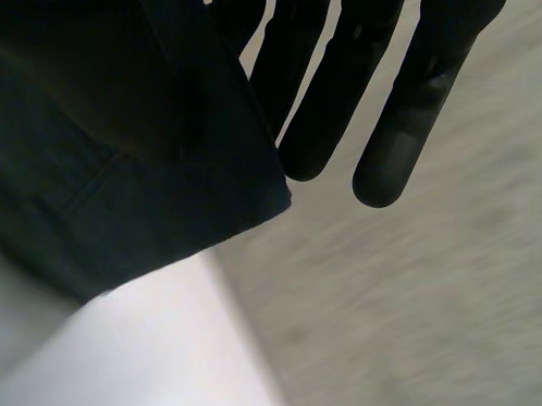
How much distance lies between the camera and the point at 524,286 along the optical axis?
1.685ft

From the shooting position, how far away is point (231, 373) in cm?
51.8

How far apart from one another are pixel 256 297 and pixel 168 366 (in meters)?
0.24

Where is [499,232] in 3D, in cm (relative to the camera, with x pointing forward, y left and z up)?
(53.7, -27.7, -3.6)

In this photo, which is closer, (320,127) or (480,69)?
(320,127)

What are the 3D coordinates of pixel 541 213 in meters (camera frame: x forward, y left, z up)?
(0.518, -0.316, -0.013)

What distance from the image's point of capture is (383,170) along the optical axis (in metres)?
0.12

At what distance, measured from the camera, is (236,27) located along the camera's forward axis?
13.5cm

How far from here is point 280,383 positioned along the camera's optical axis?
627mm

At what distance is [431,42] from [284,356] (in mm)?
594

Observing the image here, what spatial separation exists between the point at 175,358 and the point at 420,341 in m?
0.31

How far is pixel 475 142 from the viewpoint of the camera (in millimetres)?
538

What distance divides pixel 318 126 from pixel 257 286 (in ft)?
1.77

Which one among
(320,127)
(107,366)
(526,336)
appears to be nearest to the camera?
(320,127)

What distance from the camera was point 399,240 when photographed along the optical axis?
0.59 m

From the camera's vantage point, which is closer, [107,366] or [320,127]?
[320,127]

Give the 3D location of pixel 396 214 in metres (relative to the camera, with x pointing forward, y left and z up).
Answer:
(0.588, -0.168, -0.016)

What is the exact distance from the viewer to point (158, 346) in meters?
0.43

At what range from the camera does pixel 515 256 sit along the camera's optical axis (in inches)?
20.68

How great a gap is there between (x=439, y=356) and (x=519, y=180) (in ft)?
0.78

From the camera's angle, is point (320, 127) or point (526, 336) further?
point (526, 336)

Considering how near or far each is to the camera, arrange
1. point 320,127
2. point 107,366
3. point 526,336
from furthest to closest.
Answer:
point 526,336, point 107,366, point 320,127

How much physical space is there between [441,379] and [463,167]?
26.6 cm
